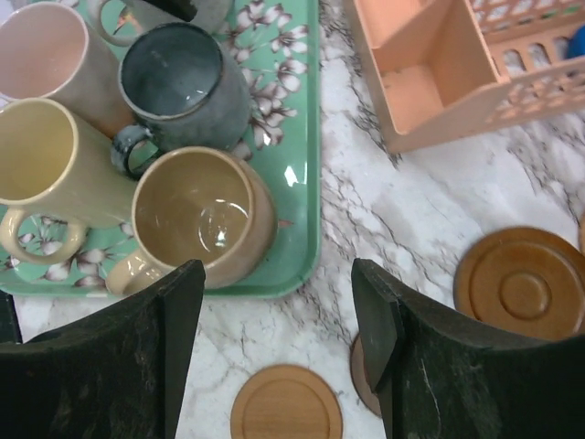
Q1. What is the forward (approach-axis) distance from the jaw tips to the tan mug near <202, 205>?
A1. 13.0cm.

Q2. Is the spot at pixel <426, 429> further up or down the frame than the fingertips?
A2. Down.

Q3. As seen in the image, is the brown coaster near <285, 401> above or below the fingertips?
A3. Below.

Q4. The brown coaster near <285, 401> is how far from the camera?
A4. 28.8cm.

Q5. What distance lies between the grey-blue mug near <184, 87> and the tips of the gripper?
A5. 24.0cm.

